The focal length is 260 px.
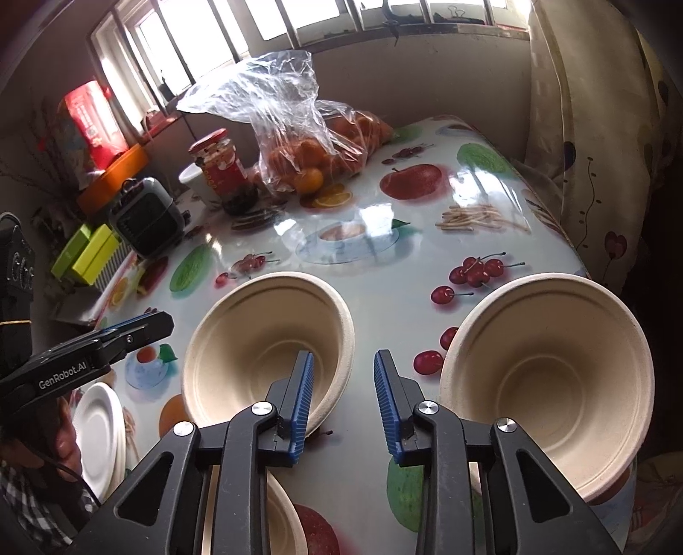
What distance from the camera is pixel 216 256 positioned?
0.330 m

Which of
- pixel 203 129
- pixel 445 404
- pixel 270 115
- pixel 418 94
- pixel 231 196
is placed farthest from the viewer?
pixel 203 129

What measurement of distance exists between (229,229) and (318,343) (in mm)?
265

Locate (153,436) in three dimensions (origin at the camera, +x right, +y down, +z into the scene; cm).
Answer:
(-19.2, 14.9, 18.6)

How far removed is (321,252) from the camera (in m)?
0.272

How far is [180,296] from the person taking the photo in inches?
11.98

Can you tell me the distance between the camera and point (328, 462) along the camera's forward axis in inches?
5.81

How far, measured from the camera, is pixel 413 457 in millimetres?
66

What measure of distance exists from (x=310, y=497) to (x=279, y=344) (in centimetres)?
12.4

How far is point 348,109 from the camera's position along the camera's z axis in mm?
344

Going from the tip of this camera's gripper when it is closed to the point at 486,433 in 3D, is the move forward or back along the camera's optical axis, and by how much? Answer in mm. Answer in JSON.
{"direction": "back", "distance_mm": 64}

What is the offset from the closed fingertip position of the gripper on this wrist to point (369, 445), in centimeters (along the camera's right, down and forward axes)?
(1.7, 6.4, 1.9)

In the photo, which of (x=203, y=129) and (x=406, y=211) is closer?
(x=406, y=211)

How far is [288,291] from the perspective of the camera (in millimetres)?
192

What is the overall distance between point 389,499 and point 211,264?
1.087 ft

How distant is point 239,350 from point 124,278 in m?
0.439

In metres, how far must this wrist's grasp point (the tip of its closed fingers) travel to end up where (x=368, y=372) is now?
0.059

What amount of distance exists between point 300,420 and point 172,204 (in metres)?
0.467

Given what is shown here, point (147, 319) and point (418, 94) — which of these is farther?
point (418, 94)

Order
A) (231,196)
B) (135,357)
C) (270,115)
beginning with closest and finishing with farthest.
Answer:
(135,357) → (270,115) → (231,196)

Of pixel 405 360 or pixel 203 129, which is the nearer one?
pixel 405 360

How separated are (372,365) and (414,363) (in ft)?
0.100

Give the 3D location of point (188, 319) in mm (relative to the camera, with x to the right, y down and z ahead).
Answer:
(-179, 35, 271)

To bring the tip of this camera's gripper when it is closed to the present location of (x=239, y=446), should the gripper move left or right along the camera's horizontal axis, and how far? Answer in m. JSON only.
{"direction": "left", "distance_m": 0.029}

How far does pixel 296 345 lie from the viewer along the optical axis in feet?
0.671

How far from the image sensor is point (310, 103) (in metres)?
0.321

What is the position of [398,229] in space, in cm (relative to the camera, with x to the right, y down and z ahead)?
(5.8, -6.2, 26.1)
